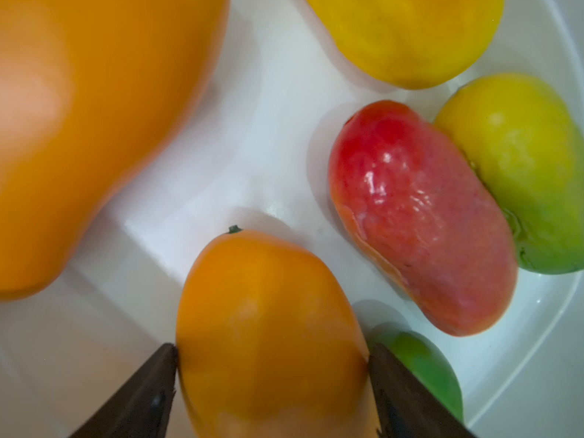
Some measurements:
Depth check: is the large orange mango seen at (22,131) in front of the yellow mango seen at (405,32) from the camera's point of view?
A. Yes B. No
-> A
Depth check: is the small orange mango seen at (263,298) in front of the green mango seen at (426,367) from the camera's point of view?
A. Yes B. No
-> A
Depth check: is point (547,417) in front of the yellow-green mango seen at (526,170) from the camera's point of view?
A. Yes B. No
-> B
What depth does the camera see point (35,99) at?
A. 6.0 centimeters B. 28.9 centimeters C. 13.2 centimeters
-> A
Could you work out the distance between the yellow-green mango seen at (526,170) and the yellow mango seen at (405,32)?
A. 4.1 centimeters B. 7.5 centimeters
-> B
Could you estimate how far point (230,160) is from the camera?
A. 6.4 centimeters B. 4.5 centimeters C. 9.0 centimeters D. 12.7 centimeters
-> D
